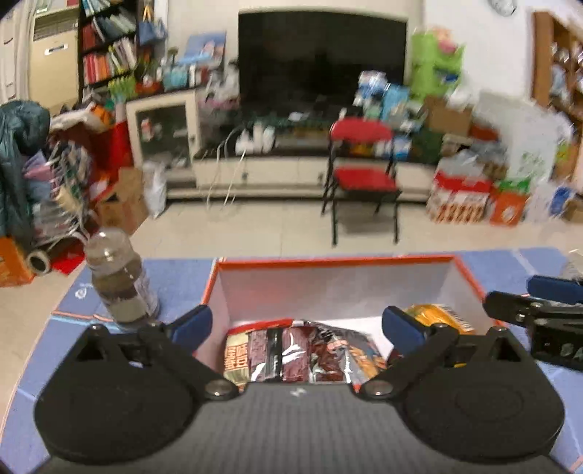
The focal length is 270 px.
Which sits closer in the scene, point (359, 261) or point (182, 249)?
point (359, 261)

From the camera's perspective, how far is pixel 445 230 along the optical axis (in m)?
1.350

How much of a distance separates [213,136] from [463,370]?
5.408 ft

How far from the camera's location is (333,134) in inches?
46.12

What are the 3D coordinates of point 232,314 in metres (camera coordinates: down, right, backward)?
(0.091, -0.086, -0.330)

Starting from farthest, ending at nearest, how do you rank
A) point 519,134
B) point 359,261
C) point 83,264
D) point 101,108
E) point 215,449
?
point 519,134, point 101,108, point 83,264, point 359,261, point 215,449

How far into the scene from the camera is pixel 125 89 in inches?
53.24

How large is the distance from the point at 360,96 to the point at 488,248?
43.69 inches

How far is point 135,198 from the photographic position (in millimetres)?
1264

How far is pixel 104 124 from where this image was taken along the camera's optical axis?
1.191 m

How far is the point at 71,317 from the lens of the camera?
0.313 meters

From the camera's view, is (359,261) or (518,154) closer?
(359,261)

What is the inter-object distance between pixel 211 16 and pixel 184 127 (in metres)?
0.965

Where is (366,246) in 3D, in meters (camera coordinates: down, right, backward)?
(0.018, 0.303, -1.216)

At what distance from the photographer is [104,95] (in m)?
1.355

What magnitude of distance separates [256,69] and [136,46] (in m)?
0.906

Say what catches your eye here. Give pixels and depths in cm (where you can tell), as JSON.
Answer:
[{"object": "box", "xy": [335, 261], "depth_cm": 29.3}, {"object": "background shelves", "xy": [558, 73]}]

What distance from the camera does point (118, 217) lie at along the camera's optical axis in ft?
3.845
